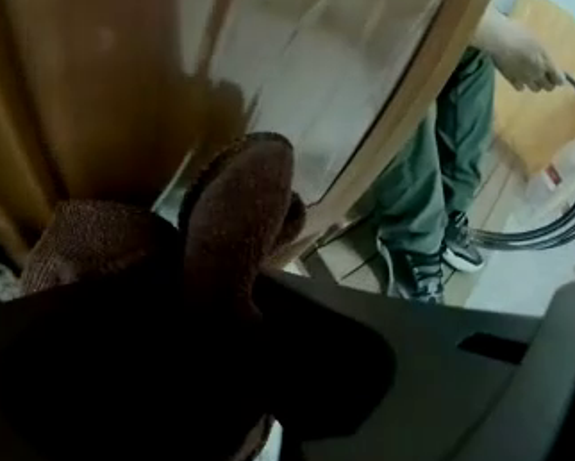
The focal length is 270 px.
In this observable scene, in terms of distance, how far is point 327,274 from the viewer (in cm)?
63.4

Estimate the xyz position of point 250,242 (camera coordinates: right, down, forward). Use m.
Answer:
(-0.010, 0.004, 0.082)

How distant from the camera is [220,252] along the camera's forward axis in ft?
0.261

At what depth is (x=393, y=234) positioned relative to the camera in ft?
1.888

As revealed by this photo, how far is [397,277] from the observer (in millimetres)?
614

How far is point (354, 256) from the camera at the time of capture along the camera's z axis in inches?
25.57

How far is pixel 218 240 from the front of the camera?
0.257 ft

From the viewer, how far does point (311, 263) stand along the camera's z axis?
66.2 centimetres

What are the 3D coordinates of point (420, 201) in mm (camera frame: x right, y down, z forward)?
(223, -39, 470)

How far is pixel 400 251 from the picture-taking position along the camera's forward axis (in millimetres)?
587
